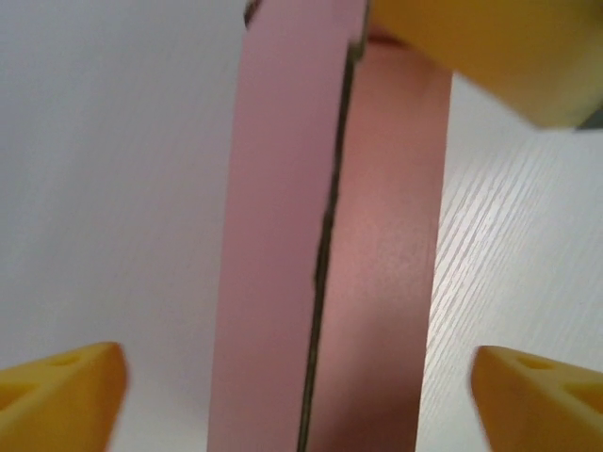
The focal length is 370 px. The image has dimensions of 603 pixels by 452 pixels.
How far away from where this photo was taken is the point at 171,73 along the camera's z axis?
165mm

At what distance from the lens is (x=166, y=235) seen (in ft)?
0.551

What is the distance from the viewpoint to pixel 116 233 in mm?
166

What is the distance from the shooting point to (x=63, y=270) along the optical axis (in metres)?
0.165

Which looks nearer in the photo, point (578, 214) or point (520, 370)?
point (520, 370)

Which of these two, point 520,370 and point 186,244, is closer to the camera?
point 520,370

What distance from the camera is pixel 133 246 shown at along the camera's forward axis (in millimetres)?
167

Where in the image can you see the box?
(284, 236)

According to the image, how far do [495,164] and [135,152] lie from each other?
168 millimetres

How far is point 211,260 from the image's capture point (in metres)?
0.170

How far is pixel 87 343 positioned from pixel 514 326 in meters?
0.202

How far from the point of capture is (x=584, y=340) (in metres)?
0.182

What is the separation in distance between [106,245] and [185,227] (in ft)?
0.118

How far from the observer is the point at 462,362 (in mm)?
178

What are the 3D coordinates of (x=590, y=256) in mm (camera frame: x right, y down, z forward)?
(144, 15, 180)

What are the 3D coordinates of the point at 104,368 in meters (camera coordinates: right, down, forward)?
(-0.045, 0.033, 0.084)

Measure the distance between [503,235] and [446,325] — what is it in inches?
2.02
